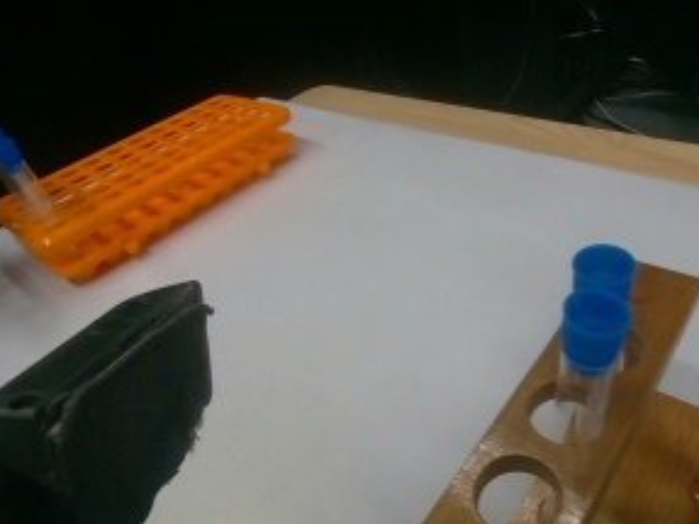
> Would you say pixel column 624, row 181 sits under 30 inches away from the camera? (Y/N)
Y.
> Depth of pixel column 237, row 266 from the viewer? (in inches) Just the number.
15.9
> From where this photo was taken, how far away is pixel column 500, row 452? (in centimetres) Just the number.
14.3
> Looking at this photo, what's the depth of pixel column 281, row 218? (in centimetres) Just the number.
44.7
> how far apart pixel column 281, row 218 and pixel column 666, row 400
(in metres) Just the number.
0.318
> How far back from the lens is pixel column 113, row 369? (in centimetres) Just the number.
6.5
